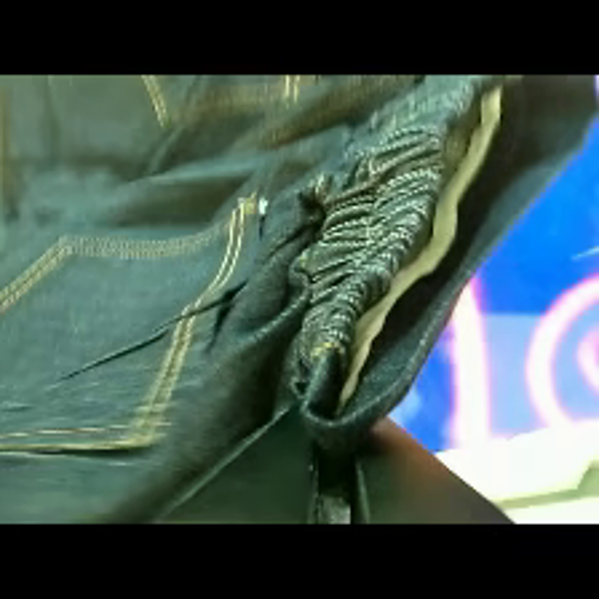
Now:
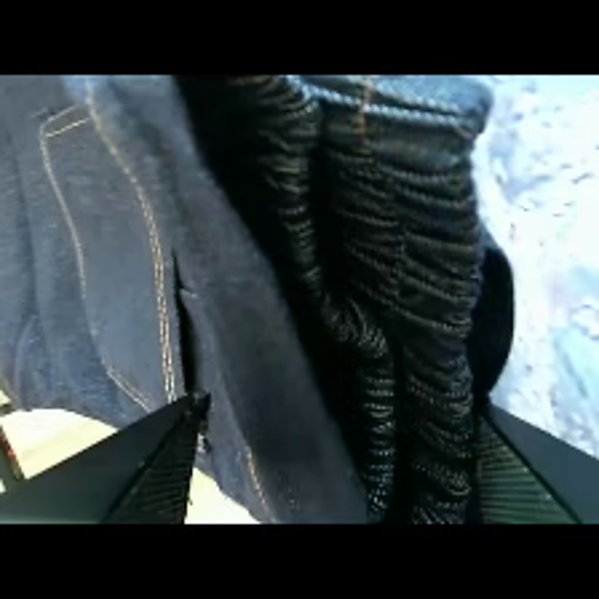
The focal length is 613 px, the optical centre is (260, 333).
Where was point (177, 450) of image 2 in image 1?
on the gripper
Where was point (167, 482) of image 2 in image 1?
on the gripper
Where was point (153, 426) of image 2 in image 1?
on the gripper
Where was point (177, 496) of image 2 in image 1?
on the gripper
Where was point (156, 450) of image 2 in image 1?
on the gripper
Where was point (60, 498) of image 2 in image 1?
on the gripper
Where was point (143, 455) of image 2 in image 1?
on the gripper
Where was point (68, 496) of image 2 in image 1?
on the gripper
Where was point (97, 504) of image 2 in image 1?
on the gripper
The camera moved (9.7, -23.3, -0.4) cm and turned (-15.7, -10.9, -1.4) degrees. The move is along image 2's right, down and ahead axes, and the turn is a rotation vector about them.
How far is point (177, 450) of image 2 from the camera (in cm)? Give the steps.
Same point in image 1: it moves with the camera, so can't triangulate
Depth: about 14.3 cm
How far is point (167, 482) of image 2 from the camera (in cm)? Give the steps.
Same point in image 1: it moves with the camera, so can't triangulate
Depth: about 13.8 cm
